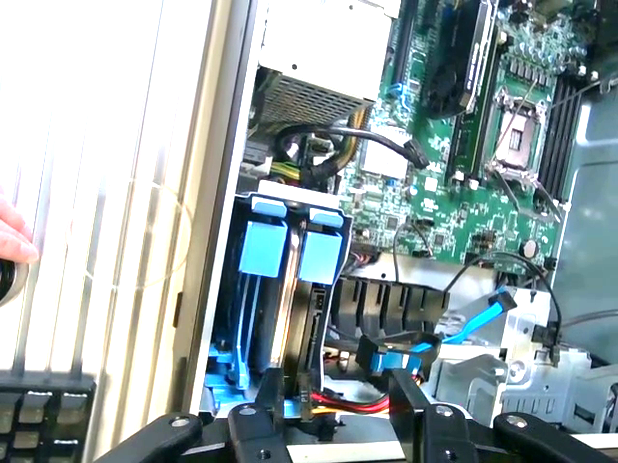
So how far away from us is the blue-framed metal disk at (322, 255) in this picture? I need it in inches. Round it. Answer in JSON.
{"value_in": 8}
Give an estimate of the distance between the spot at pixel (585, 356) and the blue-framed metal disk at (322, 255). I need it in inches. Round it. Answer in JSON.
{"value_in": 13}
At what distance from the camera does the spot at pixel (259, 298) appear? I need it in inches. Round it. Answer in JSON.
{"value_in": 9}
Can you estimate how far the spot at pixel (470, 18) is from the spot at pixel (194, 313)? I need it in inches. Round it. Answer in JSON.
{"value_in": 12}
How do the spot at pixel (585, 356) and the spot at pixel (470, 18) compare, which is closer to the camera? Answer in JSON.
{"value": "spot at pixel (470, 18)"}
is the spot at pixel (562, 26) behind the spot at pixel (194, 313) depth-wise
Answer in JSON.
{"value": true}
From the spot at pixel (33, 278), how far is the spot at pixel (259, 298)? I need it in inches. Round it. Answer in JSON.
{"value_in": 8}
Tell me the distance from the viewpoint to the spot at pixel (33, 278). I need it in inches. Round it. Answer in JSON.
{"value_in": 12}
